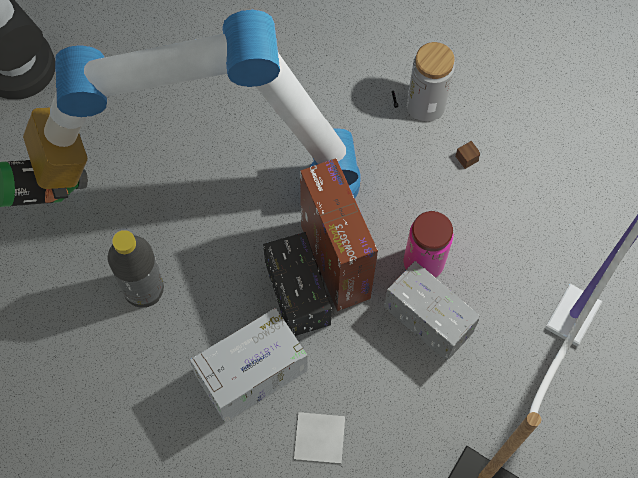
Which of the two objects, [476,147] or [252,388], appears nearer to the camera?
[252,388]

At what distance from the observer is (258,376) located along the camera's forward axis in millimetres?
1454

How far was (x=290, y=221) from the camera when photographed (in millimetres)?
1641

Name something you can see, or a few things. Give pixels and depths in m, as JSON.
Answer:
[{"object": "jar", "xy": [430, 81], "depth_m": 1.592}, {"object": "bottle", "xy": [136, 269], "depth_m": 1.459}]

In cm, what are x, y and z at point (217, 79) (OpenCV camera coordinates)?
(-16.8, -26.5, 174.0)

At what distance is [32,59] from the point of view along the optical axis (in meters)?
1.700

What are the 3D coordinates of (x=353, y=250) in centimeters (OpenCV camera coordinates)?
(4.6, 1.5, 141.2)

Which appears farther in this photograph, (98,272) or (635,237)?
(98,272)

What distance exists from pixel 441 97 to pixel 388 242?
24.2 centimetres

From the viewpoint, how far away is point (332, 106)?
1722mm

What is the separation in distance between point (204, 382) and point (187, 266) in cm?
22.9

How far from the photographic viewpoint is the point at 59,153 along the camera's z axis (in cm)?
143.0

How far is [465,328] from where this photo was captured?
149.1 cm

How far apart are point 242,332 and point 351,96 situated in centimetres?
47.2

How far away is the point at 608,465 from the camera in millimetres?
1497

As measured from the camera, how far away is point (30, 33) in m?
1.613

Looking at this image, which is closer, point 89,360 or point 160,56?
point 160,56

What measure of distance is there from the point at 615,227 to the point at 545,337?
0.218 m
